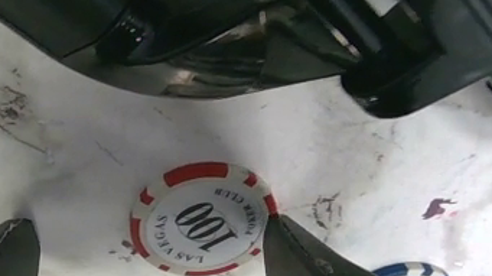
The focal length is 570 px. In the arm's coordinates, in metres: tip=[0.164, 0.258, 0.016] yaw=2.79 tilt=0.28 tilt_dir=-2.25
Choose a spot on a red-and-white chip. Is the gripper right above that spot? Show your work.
Red-and-white chip: at (198, 221)
Spot straight below the gripper: (148, 220)
Offset right in the picture ≈ 0.014 m
Offset up in the picture ≈ -0.002 m
Picture right, in the arm's axes = (cos(yaw), sin(yaw)) = (cos(2.79), sin(2.79)) = (-0.939, 0.344)
Picture up, in the arm's axes = (-sin(yaw), cos(yaw)) = (-0.344, -0.939)
Move = offset right × picture right + offset up × picture up = 0.014 × (-0.939, 0.344) + (-0.002) × (-0.344, -0.939) = (-0.012, 0.007) m
Goal = tip + move = (0.164, 0.258) + (-0.012, 0.007) = (0.152, 0.265) m
Length of the move = √((-0.012)² + 0.007²) = 0.014 m
Lined up (within 0.02 m)? 0.014 < 0.02, so yes
